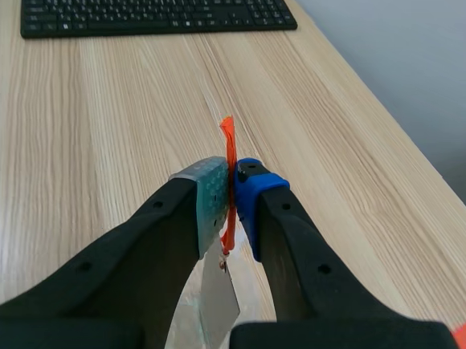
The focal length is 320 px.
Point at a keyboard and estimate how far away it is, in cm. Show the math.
Position in the image: (152, 8)
Edge pixels: (21, 12), (290, 12)
Span in the image = 290 − 21 = 269 px
Real span ≈ 41.7 cm
Depth = focal length × real span ÷ span in the image = 320 × 41.7 ÷ 269 = 49.6 cm
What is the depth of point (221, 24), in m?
0.513
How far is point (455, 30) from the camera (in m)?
0.589
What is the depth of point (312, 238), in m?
0.076
